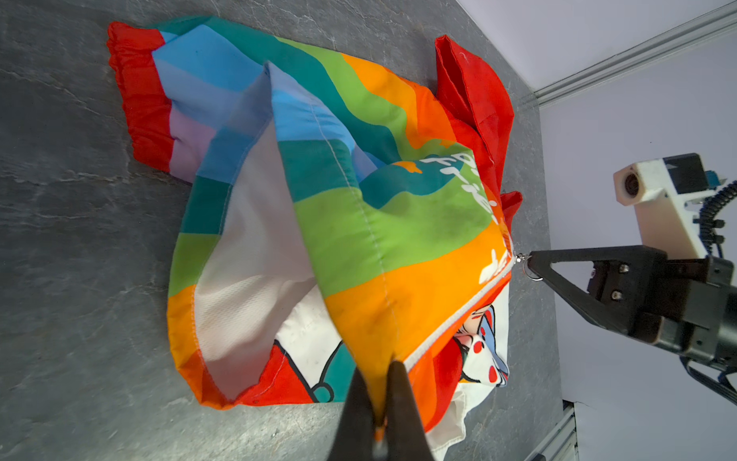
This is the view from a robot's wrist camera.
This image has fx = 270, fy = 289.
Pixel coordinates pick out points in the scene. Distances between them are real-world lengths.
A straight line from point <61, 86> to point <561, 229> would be 31.2 inches long.
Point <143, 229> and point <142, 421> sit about 4.0 inches from each other.
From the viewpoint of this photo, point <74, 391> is 5.5 inches away.
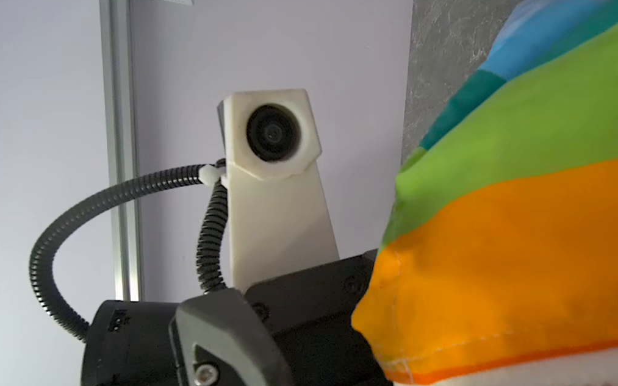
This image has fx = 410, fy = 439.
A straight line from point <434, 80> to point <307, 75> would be 8.2 inches long.
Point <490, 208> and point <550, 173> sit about 0.5 inches from each other.
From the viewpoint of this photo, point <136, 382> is 8.1 inches away.
